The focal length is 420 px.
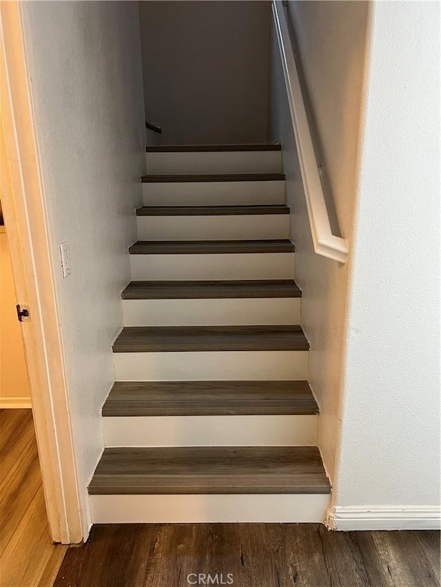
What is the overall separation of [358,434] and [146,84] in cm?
378

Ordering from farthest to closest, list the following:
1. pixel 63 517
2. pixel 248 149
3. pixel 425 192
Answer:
pixel 248 149, pixel 63 517, pixel 425 192

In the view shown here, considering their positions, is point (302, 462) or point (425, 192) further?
point (302, 462)

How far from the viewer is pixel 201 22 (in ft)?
12.8

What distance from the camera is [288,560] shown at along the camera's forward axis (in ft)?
4.75

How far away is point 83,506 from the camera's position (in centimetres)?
151

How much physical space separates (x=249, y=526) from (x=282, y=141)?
234cm

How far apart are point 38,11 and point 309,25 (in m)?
1.29

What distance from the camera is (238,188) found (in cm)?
267

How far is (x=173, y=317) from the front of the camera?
83.7 inches

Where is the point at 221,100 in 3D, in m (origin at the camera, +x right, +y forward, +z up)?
(0.01, 4.05, 1.85)

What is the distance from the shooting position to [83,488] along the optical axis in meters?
1.52

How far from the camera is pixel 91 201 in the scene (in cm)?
165

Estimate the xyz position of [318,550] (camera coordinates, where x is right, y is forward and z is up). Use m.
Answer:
(0.34, 1.49, -0.91)

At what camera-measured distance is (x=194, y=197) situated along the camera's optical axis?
2.69m

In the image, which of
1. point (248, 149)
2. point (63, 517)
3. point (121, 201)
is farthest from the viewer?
point (248, 149)

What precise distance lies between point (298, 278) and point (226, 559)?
128 cm

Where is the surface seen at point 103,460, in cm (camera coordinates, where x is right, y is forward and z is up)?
(-47, 169, -67)

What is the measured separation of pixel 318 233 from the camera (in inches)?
53.2

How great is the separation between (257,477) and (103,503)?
0.58 meters

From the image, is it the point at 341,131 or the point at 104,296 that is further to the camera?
the point at 104,296

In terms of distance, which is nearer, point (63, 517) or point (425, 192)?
point (425, 192)

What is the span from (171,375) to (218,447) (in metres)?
0.38
